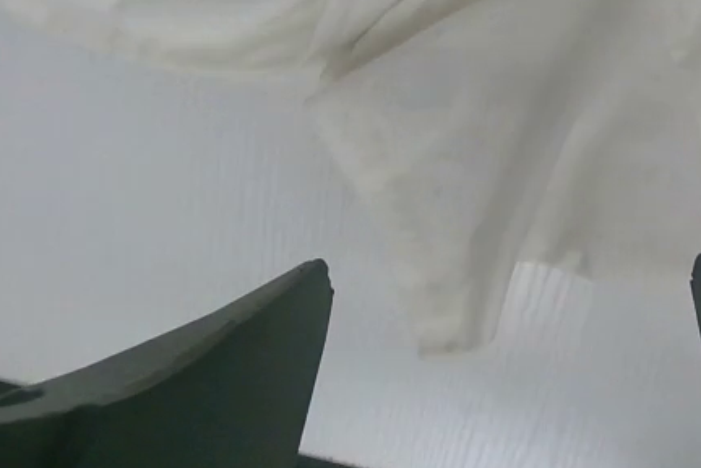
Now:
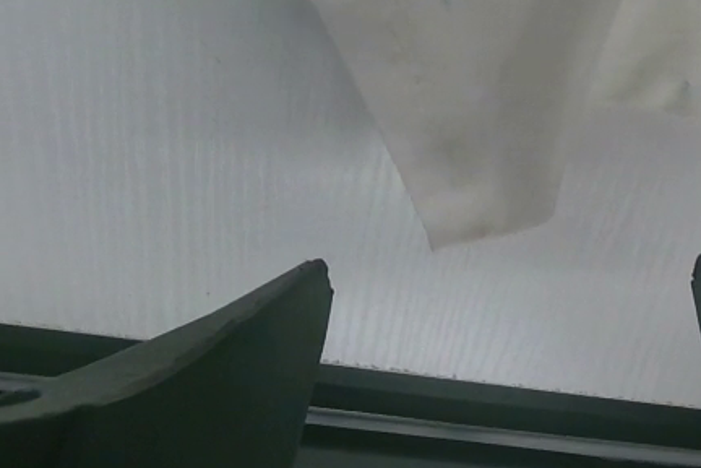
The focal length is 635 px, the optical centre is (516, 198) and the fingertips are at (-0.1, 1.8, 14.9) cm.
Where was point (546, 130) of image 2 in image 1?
[494, 281]
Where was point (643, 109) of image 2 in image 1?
[556, 271]
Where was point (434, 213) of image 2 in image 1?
[422, 331]
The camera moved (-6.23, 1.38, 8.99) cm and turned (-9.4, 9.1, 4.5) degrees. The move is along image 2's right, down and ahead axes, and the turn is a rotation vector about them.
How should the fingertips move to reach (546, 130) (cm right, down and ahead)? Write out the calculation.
In image 1: (494, 281)
Lens distortion: small
Corrected for the turn = (494, 281) rotated by (9.4, -9.1, -4.5) degrees = (395, 182)
Shift in x = 395 - 546 = -151 px
Pixels from centre = 395 - 516 = -121 px
Depth = (focal length * move right - pixels from centre * move ahead) / shift = (635 * (-6.23) - (-121) * 8.99) / (-151) = (-3956.05 - (-1087.79)) / (-151) = -2868.26 / (-151) = 19.0 cm
Right of the camera = (x - centre x) * depth / focal length = (546 - 516) * 19.0 / 635 = 0.9 cm
Down from the camera = (y - centre y) * depth / focal length = (130 - 198) * 19.0 / 635 = -2.0 cm
Offset = (right, down, depth) - fingertips = (0.9, -2.0, 19.0) - (-0.1, 1.8, 14.9) = (1.0, -3.8, 4.1) cm
Between the fingers? no
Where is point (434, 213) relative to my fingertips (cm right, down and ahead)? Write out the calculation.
In image 1: (422, 331)
Lens distortion: small
Corrected for the turn = (422, 331) rotated by (9.4, -9.1, -4.5) degrees = (326, 239)
Shift in x = 326 - 434 = -108 px
Pixels from centre = 326 - 516 = -190 px
Depth = (focal length * move right - pixels from centre * move ahead) / shift = (635 * (-6.23) - (-190) * 8.99) / (-108) = (-3956.05 - (-1708.1)) / (-108) = -2247.95 / (-108) = 20.8 cm
Right of the camera = (x - centre x) * depth / focal length = (434 - 516) * 20.8 / 635 = -2.7 cm
Down from the camera = (y - centre y) * depth / focal length = (213 - 198) * 20.8 / 635 = 0.5 cm
Offset = (right, down, depth) - fingertips = (-2.7, 0.5, 20.8) - (-0.1, 1.8, 14.9) = (-2.6, -1.3, 5.9) cm
Between the fingers? no
